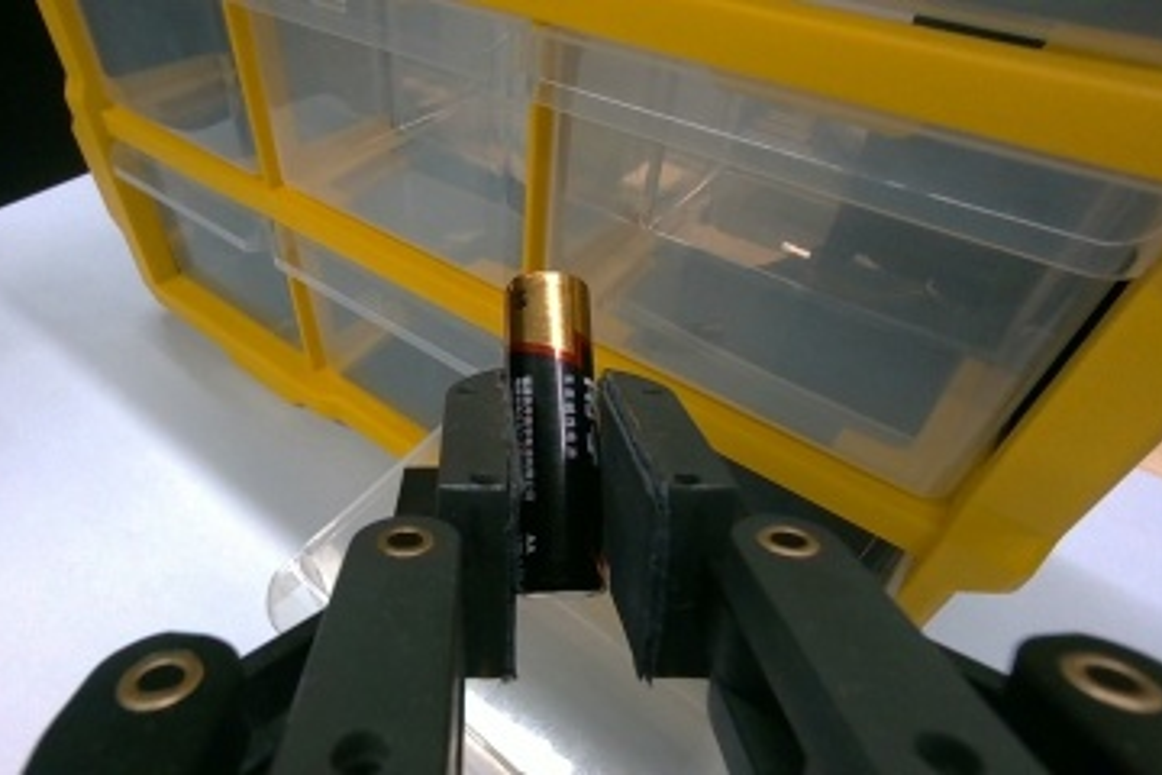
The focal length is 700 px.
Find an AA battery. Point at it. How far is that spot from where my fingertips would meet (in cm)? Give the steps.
Where the fingertips would meet: at (547, 441), depth ≈ 11.2 cm
AA battery: at (547, 295), depth ≈ 9.9 cm
Forward = object depth - fingertip depth = 9.9 - 11.2 = -1.3 cm
Right of the fingertips ≈ -0.1 cm
Down from the fingertips ≈ -2.1 cm
Distance = sqrt(forward^2 + right^2 + down^2) = sqrt((-1.3)^2 + (-0.1)^2 + (-2.1)^2) = 2.5 cm
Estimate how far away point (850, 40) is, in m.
0.113
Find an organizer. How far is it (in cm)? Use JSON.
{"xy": [853, 198], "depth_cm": 12.0}
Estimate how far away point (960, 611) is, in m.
0.270
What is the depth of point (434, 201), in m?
0.214
